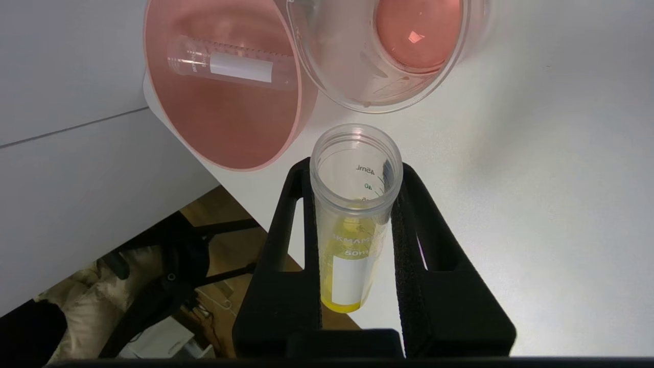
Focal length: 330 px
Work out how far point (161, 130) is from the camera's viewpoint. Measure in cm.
~49.8 centimetres.
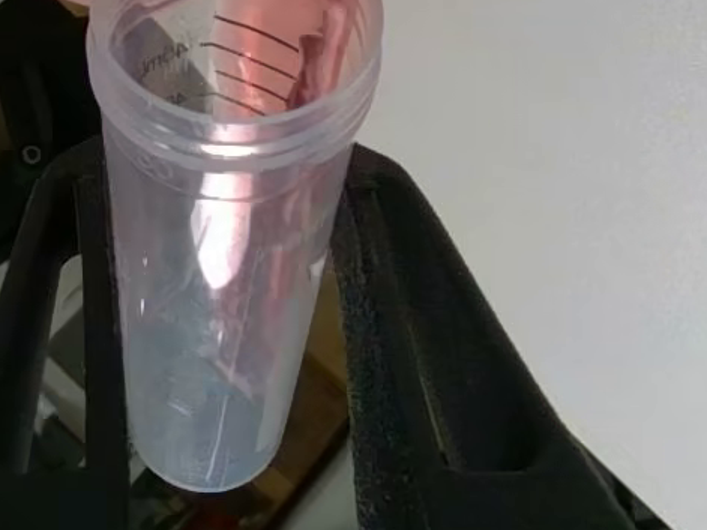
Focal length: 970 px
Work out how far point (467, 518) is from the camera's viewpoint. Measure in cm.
~7.9 centimetres.
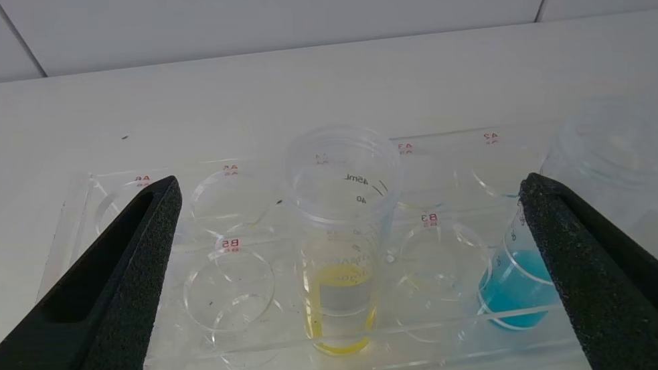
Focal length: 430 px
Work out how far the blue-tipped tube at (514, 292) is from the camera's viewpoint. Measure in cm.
~16.4 centimetres.
